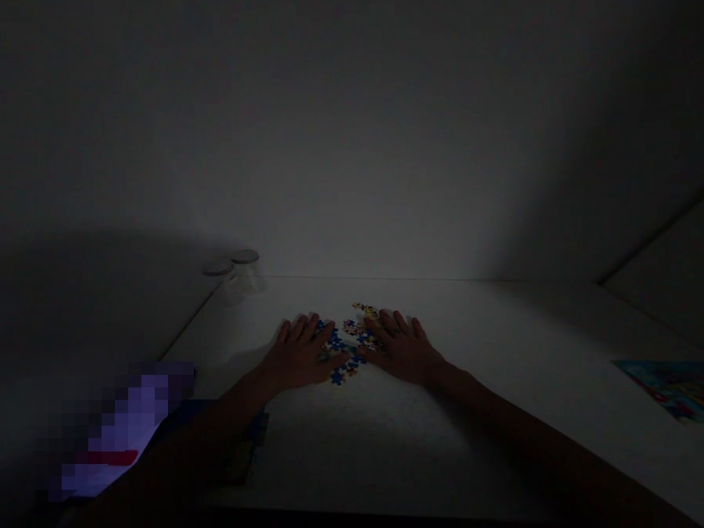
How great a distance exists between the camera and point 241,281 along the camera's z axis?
1.666 ft

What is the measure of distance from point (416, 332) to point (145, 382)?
422 mm

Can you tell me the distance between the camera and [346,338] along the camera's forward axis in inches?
17.42

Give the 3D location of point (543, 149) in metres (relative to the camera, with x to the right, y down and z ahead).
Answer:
(0.388, -0.312, 0.524)

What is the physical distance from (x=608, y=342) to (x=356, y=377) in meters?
0.473

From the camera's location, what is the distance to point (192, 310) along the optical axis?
457 millimetres

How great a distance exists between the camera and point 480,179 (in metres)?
0.536

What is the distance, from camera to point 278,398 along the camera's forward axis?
13.40 inches

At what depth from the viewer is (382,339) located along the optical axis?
0.437 m

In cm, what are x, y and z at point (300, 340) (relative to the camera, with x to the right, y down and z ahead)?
(-9.0, 17.5, 42.1)

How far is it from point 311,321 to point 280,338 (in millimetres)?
68

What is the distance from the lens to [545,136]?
51.4 cm

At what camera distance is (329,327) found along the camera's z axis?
0.450 meters

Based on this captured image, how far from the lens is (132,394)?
0.991 feet

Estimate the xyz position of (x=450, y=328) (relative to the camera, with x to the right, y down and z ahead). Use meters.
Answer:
(0.205, 0.182, 0.542)
